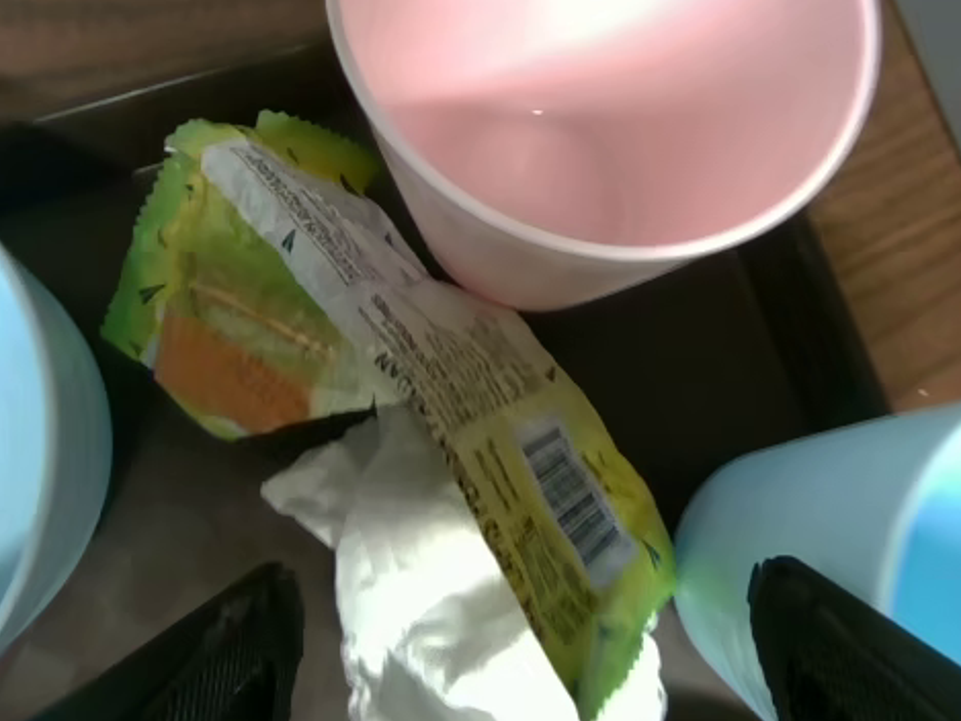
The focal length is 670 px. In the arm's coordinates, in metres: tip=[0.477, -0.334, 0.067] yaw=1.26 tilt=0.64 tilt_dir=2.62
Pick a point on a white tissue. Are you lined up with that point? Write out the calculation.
White tissue: pixel (445, 662)
Spot straight below the gripper: (513, 583)
Error right in the image ≈ -0.009 m
Error up in the image ≈ -0.021 m
Image right, in the arm's axes = (cos(yaw), sin(yaw)) = (cos(1.26), sin(1.26)) = (0.306, 0.952)
Image up, in the arm's axes = (-sin(yaw), cos(yaw)) = (-0.952, 0.306)
Move = error right * image right + error up * image up = -0.009 * (0.306, 0.952) + (-0.021) * (-0.952, 0.306) = (0.017, -0.015) m
Goal = tip + move = (0.477, -0.334) + (0.017, -0.015) = (0.494, -0.349) m
Distance to move = sqrt(0.017^2 + (-0.015)^2) = 0.023 m
Lined up (within 0.02 m)? 0.023 >= 0.02, so no
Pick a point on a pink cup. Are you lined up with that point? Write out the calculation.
Pink cup: pixel (617, 185)
Spot straight below the gripper: (513, 583)
Error right in the image ≈ 0.030 m
Error up in the image ≈ 0.086 m
Image right, in the arm's axes = (cos(yaw), sin(yaw)) = (cos(1.26), sin(1.26)) = (0.306, 0.952)
Image up, in the arm's axes = (-sin(yaw), cos(yaw)) = (-0.952, 0.306)
Move = error right * image right + error up * image up = 0.030 * (0.306, 0.952) + 0.086 * (-0.952, 0.306) = (-0.073, 0.055) m
Goal = tip + move = (0.477, -0.334) + (-0.073, 0.055) = (0.404, -0.279) m
Distance to move = sqrt((-0.073)^2 + 0.055^2) = 0.091 m
Lined up (within 0.02 m)? 0.091 >= 0.02, so no
